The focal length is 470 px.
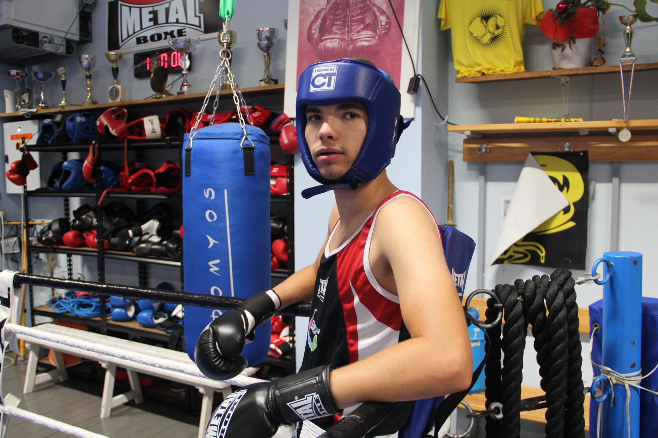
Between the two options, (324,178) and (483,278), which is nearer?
(324,178)

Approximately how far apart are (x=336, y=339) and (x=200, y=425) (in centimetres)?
229

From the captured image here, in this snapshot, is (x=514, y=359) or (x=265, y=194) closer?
(x=514, y=359)

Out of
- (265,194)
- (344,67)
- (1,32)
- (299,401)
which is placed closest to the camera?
(299,401)

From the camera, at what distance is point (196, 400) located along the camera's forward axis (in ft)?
11.6

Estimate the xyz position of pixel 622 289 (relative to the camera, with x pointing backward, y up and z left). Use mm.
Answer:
(-898, -134, -559)

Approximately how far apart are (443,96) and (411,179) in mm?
657

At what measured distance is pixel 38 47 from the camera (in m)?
4.25

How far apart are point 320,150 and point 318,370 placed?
42 cm

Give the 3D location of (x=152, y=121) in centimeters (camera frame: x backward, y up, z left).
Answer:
(-363, 75, 136)

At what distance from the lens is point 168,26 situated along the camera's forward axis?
3.99 meters

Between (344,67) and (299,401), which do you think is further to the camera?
(344,67)

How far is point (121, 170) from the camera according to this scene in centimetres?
404

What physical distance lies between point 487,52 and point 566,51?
0.39m

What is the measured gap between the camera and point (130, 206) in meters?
4.38

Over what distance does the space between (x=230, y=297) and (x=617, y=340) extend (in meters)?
0.92

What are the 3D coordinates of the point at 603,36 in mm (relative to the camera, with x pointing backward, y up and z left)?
(-2508, 969, -1456)

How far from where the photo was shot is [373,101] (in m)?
0.92

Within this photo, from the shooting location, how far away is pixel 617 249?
258cm

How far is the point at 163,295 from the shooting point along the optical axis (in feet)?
4.33

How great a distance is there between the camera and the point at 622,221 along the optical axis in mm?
2578

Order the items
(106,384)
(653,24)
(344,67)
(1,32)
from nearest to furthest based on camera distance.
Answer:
(344,67)
(653,24)
(106,384)
(1,32)

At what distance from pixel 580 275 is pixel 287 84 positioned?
2.07 m
